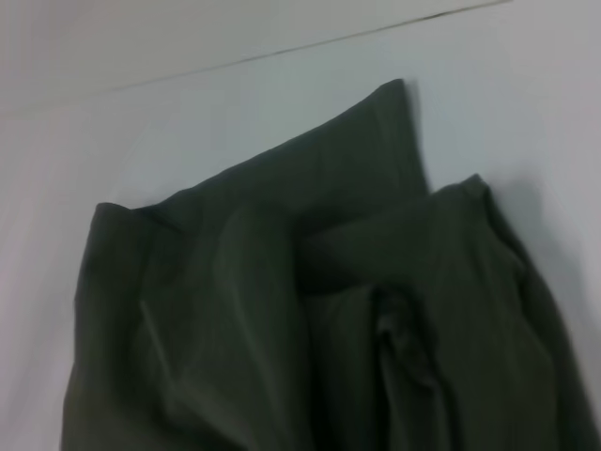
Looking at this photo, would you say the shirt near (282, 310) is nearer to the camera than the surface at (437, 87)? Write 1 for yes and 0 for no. 1
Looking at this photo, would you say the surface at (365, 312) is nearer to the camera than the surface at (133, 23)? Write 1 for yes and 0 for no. 1
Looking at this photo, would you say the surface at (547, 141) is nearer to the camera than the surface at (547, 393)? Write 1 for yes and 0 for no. 0
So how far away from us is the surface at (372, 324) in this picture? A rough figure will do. About 26 cm
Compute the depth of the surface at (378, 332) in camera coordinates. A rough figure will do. About 26 cm
